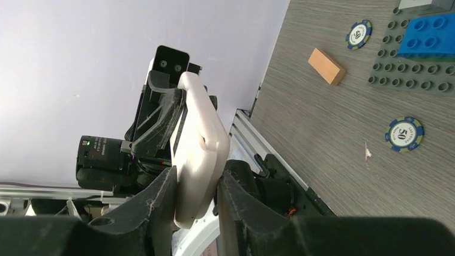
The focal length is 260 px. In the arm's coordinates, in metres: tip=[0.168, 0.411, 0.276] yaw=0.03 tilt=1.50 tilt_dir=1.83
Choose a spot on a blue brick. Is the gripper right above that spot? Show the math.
Blue brick: at (427, 44)
Going straight down, the gripper lands at: (196, 174)
Gap right in the image: about 0.039 m
Gap up in the image: about 0.132 m
Image right, in the arm's axes = (cos(yaw), sin(yaw)) = (cos(0.03), sin(0.03)) = (1.000, 0.030)
Image up, in the arm's axes = (-sin(yaw), cos(yaw)) = (-0.030, 1.000)
Move = gap right * image right + gap up * image up = 0.039 * (1.000, 0.030) + 0.132 * (-0.030, 1.000) = (0.035, 0.133) m
New position = tip + move = (0.168, 0.411) + (0.035, 0.133) = (0.203, 0.544) m
Distance to move = sqrt(0.035^2 + 0.133^2) = 0.138 m
Lined up (within 0.02 m)? 0.138 >= 0.02, so no
